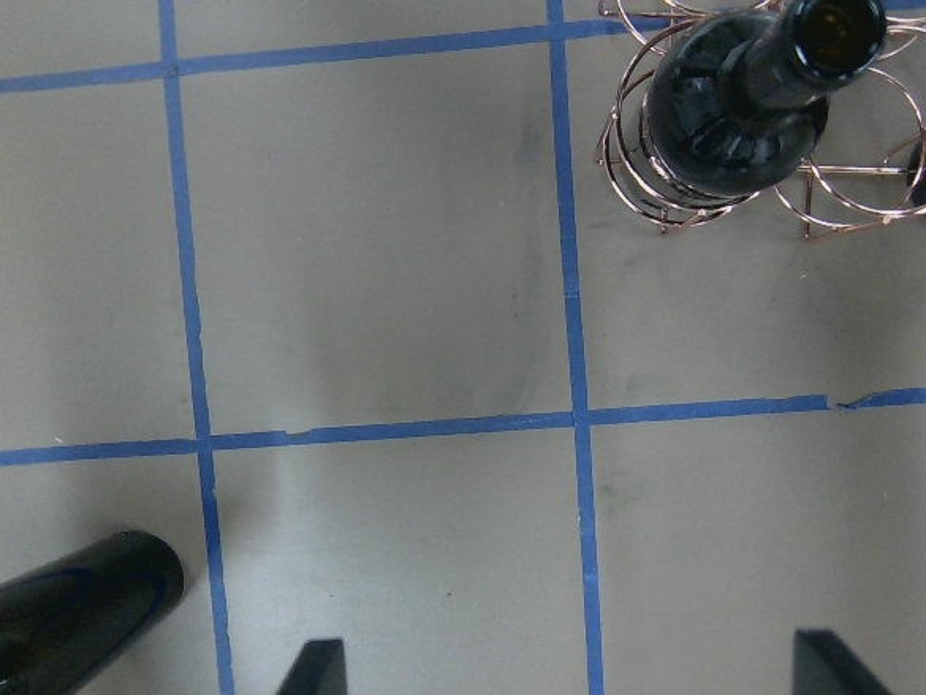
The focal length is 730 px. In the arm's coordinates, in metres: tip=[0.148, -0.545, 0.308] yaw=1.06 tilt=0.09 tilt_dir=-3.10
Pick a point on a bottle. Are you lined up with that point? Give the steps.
Bottle: at (736, 106)
Where the gripper would land: (554, 463)
Offset right in the image ≈ 0.066 m
Offset up in the image ≈ 0.155 m
Image right, in the arm's axes = (cos(yaw), sin(yaw)) = (cos(1.06), sin(1.06)) = (0.489, 0.872)
Image up, in the arm's axes = (-sin(yaw), cos(yaw)) = (-0.872, 0.489)
Move = offset right * image right + offset up * image up = 0.066 * (0.489, 0.872) + 0.155 * (-0.872, 0.489) = (-0.103, 0.133) m
Goal = tip + move = (0.148, -0.545) + (-0.103, 0.133) = (0.045, -0.412) m
Length of the move = sqrt((-0.103)^2 + 0.133^2) = 0.168 m
Lined up (within 0.02 m)? 0.168 >= 0.02, so no
